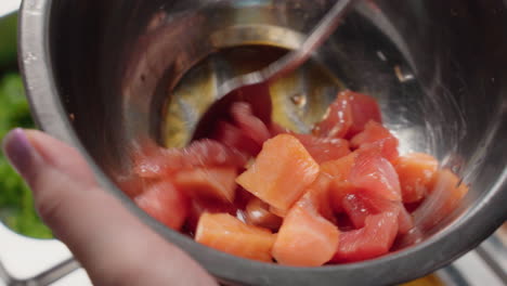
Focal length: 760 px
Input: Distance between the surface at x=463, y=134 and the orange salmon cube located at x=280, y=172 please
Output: about 8.1 centimetres
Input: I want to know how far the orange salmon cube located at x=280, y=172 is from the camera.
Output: about 25.4 centimetres
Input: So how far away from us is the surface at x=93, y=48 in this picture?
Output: about 26.8 centimetres
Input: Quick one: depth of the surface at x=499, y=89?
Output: about 27.6 centimetres
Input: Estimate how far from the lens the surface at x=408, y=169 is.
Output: about 28.0 centimetres
